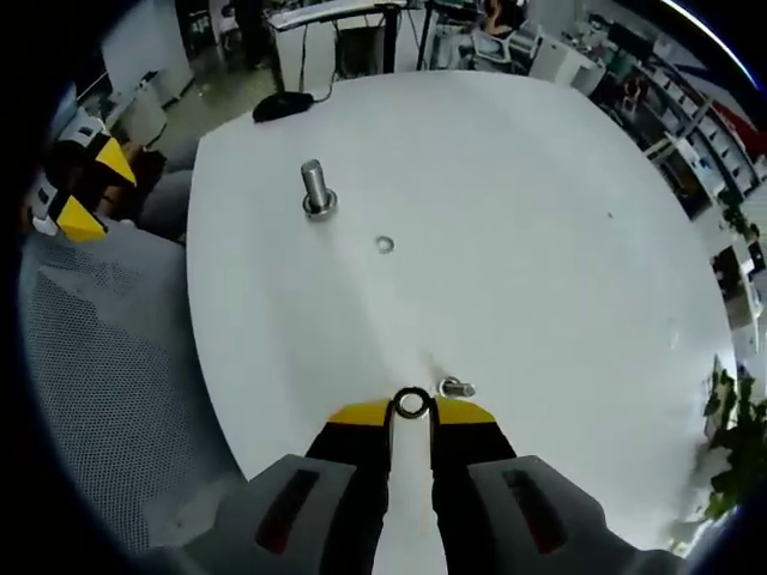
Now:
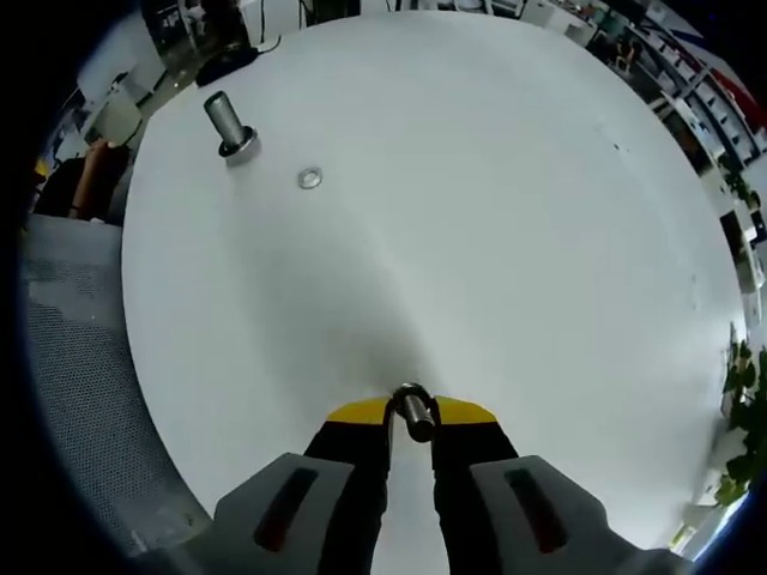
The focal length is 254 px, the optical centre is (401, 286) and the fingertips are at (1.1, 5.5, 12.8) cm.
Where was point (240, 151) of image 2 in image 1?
[324, 212]
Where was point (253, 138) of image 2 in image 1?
[334, 201]
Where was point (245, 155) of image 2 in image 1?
[325, 214]
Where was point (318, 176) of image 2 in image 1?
[390, 243]
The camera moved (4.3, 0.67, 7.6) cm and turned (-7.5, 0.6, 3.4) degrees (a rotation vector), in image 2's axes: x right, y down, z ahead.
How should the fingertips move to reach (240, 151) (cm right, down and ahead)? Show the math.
Match in image 1: (324, 212)
Lens distortion: too large to triangulate
Depth ≈ 14.9 cm
Right of the camera ≈ -12.7 cm
Down from the camera ≈ -10.7 cm
From the fingertips = (right, down, depth) - fingertips = (-12.7, -10.7, 14.9) - (1.1, 5.5, 12.8) = (-13.8, -16.2, 2.1) cm
Between the fingers? no
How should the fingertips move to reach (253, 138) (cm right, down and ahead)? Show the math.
Match in image 1: (334, 201)
Lens distortion: too large to triangulate
Depth ≈ 15.3 cm
Right of the camera ≈ -12.0 cm
Down from the camera ≈ -12.0 cm
From the fingertips = (right, down, depth) - fingertips = (-12.0, -12.0, 15.3) - (1.1, 5.5, 12.8) = (-13.1, -17.5, 2.5) cm
Between the fingers? no
